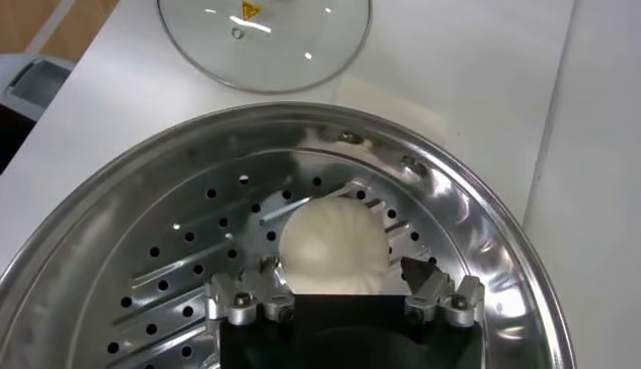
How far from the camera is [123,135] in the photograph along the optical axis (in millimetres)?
381

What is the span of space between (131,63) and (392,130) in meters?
0.366

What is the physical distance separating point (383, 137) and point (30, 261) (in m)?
0.193

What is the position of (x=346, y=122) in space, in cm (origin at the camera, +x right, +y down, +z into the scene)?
(1.3, -3.7, 19.2)

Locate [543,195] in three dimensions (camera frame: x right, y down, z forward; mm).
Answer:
(298, 12, 443)

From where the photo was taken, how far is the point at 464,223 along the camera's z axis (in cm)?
21.6

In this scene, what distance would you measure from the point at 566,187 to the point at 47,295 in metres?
0.559

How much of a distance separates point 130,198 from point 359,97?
31.5 cm

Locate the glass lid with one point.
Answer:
(262,41)

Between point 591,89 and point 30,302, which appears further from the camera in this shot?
point 591,89

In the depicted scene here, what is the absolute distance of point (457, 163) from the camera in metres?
0.185

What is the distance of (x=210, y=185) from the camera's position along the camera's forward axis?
23.6 centimetres

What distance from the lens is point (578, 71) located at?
49.4cm

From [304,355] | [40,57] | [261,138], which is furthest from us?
[40,57]

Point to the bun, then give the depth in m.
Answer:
(333,247), 0.237 m

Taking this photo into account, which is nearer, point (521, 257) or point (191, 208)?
point (521, 257)

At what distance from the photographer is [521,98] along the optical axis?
0.469 meters

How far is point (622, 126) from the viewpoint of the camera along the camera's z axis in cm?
48.4

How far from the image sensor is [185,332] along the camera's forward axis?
0.217 metres
